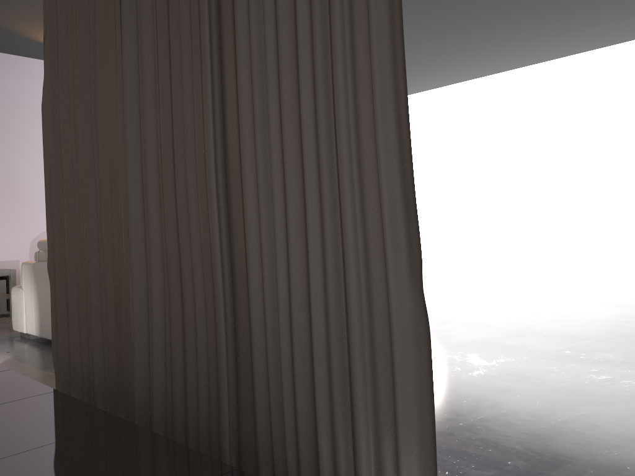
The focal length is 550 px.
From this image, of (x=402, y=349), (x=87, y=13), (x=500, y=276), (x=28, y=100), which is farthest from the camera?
(x=500, y=276)

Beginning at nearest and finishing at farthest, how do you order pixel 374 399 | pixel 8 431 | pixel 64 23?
pixel 374 399 < pixel 8 431 < pixel 64 23

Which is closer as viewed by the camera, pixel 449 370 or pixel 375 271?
pixel 375 271

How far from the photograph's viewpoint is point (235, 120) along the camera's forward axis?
58.5 inches

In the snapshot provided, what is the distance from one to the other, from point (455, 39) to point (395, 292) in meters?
6.07

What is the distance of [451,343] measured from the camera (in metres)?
3.78

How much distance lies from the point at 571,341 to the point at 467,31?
3929 mm

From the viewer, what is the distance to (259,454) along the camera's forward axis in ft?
4.64

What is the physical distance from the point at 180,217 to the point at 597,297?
5.15 m

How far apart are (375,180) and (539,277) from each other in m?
7.18

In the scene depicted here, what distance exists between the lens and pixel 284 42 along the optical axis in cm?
133

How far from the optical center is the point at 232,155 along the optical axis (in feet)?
4.91

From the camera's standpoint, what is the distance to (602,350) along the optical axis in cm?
337

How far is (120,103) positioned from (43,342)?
11.2 feet

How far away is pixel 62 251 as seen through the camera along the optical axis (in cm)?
231

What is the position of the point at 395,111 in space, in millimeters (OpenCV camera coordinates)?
(156, -199, 1101)

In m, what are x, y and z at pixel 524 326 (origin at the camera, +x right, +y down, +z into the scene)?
(1.60, 0.89, 4.24)

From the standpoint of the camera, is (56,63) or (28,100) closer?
(56,63)

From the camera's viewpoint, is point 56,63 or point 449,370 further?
point 449,370

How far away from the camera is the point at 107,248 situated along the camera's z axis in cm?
200

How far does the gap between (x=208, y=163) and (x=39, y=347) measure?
3588 millimetres

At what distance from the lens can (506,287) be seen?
266 inches

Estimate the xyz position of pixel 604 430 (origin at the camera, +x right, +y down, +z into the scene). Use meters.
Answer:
(1.11, 0.85, 2.12)
